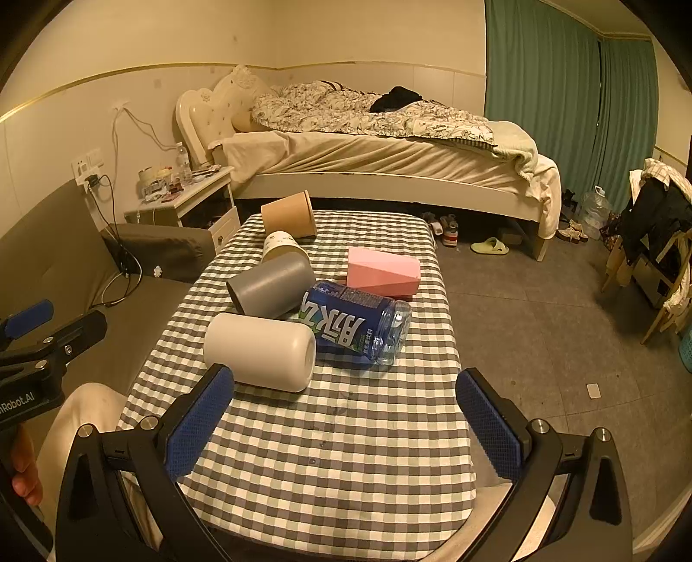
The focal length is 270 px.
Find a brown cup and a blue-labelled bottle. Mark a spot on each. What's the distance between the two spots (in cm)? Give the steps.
Brown cup: at (292, 215), depth ≈ 43.8 cm
Blue-labelled bottle: at (363, 323), depth ≈ 25.5 cm
Gap across the image ≈ 19.3 cm
Depth gap = 43.8 - 25.5 = 18.3 cm
Total distance = √(gap across the image² + depth gap²) = √(19.3² + 18.3²) = 26.6 cm
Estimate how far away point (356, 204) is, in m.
1.428
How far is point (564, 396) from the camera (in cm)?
68.5
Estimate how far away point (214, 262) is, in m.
0.442
